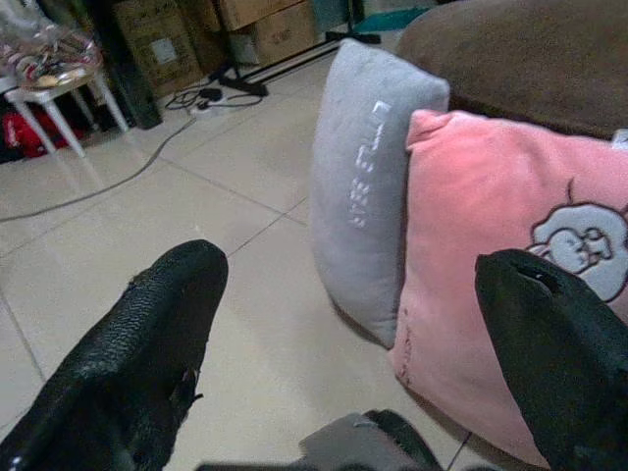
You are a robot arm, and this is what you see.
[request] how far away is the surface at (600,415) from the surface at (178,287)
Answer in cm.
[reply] roughly 7.5 cm
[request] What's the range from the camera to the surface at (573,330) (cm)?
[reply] The surface at (573,330) sits about 6.8 cm away.
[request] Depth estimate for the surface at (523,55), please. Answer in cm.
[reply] The depth is 41.2 cm.
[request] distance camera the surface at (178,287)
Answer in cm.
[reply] It's 7.5 cm away.
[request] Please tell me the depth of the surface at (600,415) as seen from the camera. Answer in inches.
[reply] The camera is 2.5 in from the surface at (600,415).
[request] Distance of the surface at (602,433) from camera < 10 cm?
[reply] yes
